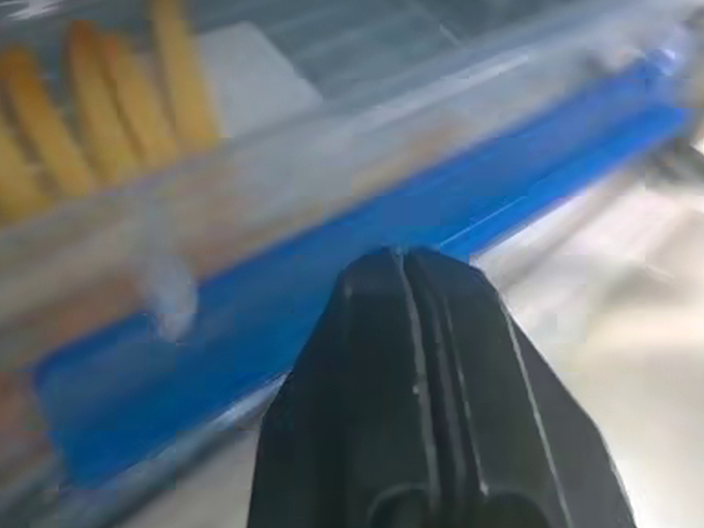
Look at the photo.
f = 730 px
**From where this photo was taken, how far away is the point at 615,389?**
Roughly 19.1 centimeters.

**Tell me the distance from the viewpoint to the point at 308,417.**
Roughly 6.8 centimeters.

**Who's closer to the camera, the point at 675,314 or the point at 600,145?**
The point at 600,145.

**Find the depth of the point at 655,380.**
Roughly 19.5 centimeters.

**Tell me how far into the scene the point at 446,299 sits, measured from the camera.**
Roughly 7.5 centimeters.

**Distance of the point at 272,424 from the lens?**
Roughly 7.0 centimeters.

**How much is the distance from the point at 272,424 to the point at 675,314?**
Roughly 17.1 centimeters.

